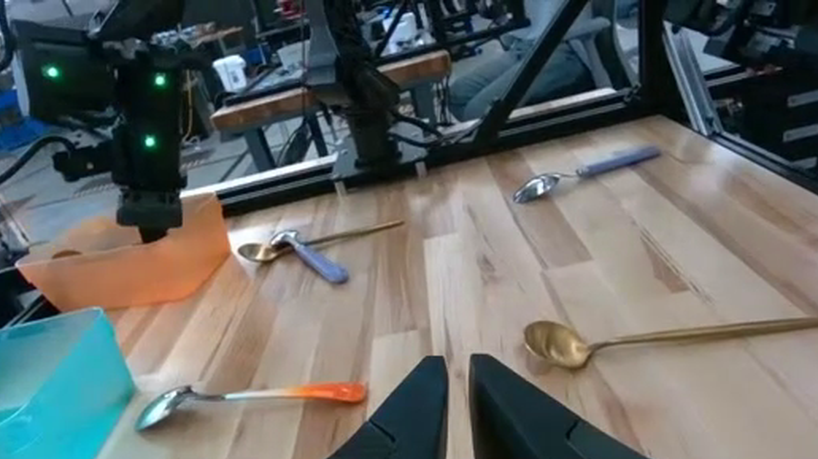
If a robot correctly reported which side of the slim gold handle seen at (772, 326) the gold spoon seen at (555, 342) is on, what did it report, left or right? Answer: left
If the gripper were directly over the gold spoon seen at (555, 342) but should be over the slim gold handle seen at (772, 326), which way should it shift to correct the error, right or left? Answer: right
